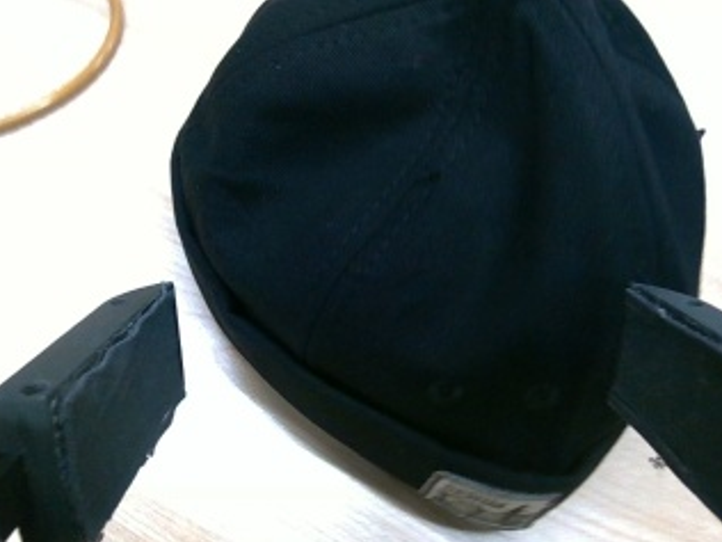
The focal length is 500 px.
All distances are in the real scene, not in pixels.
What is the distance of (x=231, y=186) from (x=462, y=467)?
10.5cm

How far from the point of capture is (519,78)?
4.71 inches

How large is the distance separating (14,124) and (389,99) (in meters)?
0.163

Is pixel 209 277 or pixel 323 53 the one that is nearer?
pixel 323 53

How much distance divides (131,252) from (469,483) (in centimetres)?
13.9

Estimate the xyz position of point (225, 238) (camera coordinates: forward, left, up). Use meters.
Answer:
(0.149, 0.041, 0.010)

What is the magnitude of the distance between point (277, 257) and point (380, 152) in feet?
0.135

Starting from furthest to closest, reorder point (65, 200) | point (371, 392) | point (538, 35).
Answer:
point (65, 200) → point (371, 392) → point (538, 35)

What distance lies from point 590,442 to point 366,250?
8.2cm

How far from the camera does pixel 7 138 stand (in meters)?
0.194

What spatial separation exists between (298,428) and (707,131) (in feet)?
0.864

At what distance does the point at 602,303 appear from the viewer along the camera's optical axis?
0.112 m

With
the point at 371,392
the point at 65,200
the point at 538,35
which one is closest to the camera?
the point at 538,35

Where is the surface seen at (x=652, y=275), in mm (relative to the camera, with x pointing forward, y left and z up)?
(112, -65, -1)

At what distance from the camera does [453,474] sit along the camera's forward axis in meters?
0.141

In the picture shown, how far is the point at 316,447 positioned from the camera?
160 mm

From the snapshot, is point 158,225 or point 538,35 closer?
point 538,35

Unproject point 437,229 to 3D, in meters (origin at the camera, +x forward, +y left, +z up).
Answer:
(0.129, -0.020, 0.011)

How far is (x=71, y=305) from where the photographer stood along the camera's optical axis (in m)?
0.169

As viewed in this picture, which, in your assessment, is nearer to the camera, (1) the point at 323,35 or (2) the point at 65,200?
(1) the point at 323,35

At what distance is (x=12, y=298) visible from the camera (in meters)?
0.166

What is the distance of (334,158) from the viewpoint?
13.2 cm

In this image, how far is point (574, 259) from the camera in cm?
12.1
